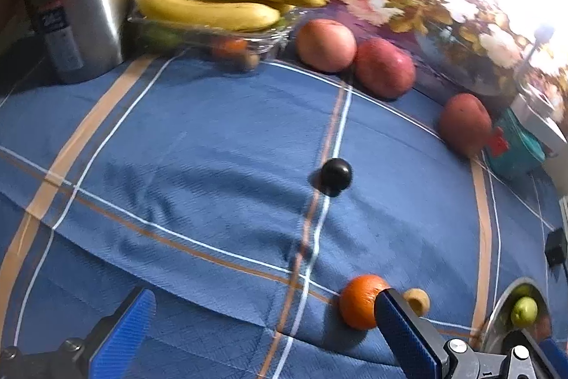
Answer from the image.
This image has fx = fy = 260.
The physical width of the black plum at [336, 174] comes out to 2.7cm.
